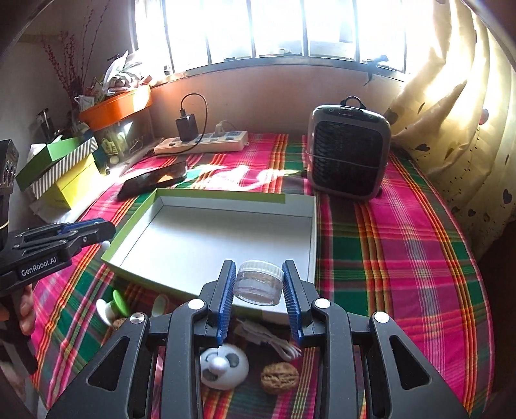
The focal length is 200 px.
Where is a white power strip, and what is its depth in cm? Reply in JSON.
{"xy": [235, 140], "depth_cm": 42.4}
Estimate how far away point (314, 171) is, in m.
0.273
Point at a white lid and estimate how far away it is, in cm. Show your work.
Location: (262, 267)
Edges: (240, 265), (283, 273)
Apparent span = √((283 - 240)² + (273 - 265)²) = 44 px
Physical span ≈ 2.4 cm
Distance = focal length × physical span / apparent span = 200 × 2.4 / 44 = 10.9 cm
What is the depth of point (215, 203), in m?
0.276
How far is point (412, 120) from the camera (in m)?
0.325
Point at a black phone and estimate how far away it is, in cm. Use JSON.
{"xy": [171, 175], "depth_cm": 36.3}
